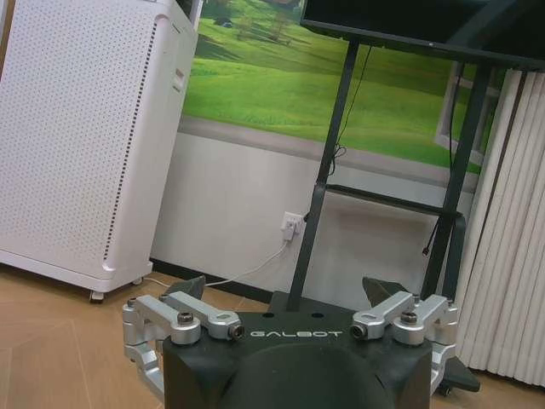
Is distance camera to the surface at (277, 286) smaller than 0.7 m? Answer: no
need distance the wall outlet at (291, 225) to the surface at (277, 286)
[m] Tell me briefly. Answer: Estimated: 0.30 m.
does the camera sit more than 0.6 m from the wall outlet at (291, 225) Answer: yes
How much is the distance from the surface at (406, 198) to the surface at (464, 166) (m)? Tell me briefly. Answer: approx 0.26 m
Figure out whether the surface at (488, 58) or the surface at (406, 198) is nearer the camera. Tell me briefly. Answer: The surface at (488, 58).
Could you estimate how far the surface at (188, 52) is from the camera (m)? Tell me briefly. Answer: Looks like 1.28 m.
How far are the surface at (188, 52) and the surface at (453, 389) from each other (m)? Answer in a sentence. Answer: They're about 1.54 m apart.
